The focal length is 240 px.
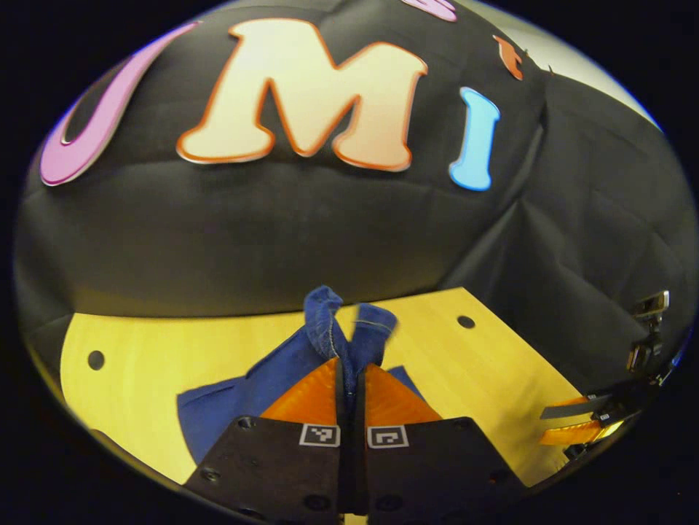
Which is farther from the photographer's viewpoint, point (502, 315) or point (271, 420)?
point (502, 315)

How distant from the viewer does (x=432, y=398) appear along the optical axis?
1.077 feet

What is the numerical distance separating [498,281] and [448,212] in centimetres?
39.9

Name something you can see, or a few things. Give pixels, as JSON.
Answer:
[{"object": "cuffs", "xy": [373, 331]}]

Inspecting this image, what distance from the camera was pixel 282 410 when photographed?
76 millimetres

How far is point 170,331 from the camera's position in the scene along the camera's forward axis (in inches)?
13.83

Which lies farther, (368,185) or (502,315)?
(502,315)

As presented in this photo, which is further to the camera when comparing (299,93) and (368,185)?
(368,185)

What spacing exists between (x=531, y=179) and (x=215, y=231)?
779mm

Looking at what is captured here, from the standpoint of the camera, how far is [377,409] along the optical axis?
0.262 ft

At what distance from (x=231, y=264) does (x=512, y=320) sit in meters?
0.907

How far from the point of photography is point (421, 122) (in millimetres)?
319

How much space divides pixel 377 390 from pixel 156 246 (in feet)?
1.238

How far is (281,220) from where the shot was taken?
1.117ft

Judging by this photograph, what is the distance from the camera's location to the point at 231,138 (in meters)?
0.230

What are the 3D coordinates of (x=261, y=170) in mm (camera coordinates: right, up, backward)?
(-120, 143, -280)

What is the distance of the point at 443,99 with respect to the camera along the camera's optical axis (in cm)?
30.0

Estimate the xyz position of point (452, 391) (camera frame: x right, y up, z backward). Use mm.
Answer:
(192, -273, -343)
